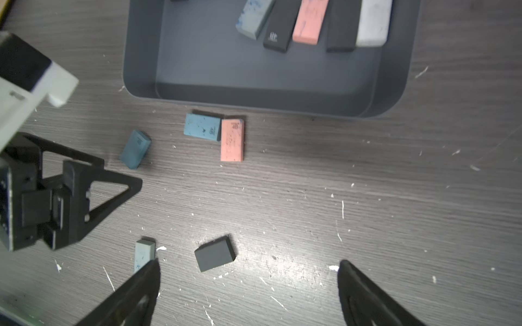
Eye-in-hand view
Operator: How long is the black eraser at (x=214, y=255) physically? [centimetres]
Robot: 4.7 cm
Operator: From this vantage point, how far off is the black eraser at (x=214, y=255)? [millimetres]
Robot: 209 mm
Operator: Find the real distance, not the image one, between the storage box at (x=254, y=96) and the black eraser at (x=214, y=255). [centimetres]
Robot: 17.4 cm
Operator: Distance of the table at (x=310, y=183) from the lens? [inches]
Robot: 7.5 in
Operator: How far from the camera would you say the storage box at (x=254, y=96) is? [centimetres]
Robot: 20.3 cm
